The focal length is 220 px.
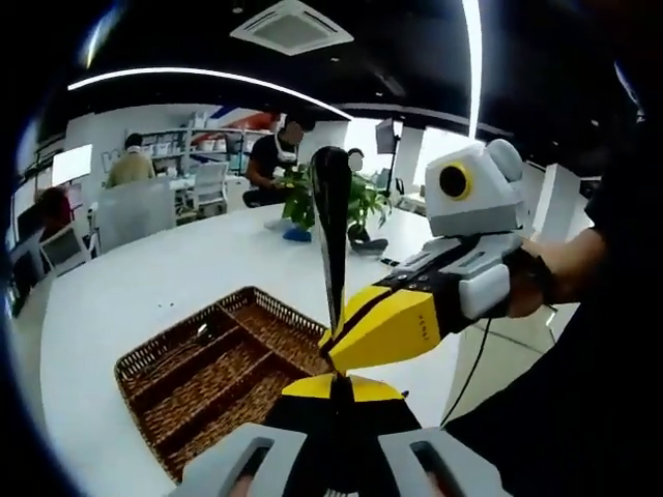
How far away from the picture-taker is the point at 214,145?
12.411ft

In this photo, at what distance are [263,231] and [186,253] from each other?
0.351 m

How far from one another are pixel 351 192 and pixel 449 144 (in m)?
5.166

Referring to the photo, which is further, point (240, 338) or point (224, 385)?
point (240, 338)

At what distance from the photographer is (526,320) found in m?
1.828

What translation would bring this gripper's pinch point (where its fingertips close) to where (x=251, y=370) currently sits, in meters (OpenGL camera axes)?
(-0.136, -0.099, -0.156)

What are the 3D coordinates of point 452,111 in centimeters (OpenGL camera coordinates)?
(219.0, 322.7, -318.2)

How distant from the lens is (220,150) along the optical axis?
12.932ft

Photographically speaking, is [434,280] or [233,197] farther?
[233,197]

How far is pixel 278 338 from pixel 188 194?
2802 mm

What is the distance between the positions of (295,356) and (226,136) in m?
3.823

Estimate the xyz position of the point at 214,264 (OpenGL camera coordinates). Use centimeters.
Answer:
(-40.3, 1.7, -59.8)

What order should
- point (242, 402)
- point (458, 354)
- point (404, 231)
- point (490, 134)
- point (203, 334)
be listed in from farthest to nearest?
1. point (490, 134)
2. point (404, 231)
3. point (458, 354)
4. point (203, 334)
5. point (242, 402)

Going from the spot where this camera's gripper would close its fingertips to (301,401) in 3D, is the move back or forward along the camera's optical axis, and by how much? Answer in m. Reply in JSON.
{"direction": "back", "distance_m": 0.047}

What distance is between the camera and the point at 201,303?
0.437 m

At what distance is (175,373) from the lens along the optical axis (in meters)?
0.240

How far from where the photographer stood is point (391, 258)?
83.4 cm

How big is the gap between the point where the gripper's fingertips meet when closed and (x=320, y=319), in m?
0.356

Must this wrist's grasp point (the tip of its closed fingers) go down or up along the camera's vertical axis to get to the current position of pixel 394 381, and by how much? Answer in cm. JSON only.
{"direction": "down", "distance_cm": 14.9}

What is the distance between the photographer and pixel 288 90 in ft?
10.221

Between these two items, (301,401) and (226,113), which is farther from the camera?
(226,113)

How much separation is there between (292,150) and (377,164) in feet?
13.757

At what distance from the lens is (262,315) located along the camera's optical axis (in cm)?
44.6

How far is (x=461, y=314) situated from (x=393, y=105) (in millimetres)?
5217

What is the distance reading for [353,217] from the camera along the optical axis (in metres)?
0.676

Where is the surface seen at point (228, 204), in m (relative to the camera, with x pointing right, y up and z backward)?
(-1.583, 0.893, -2.596)

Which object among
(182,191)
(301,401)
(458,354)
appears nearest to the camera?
(301,401)
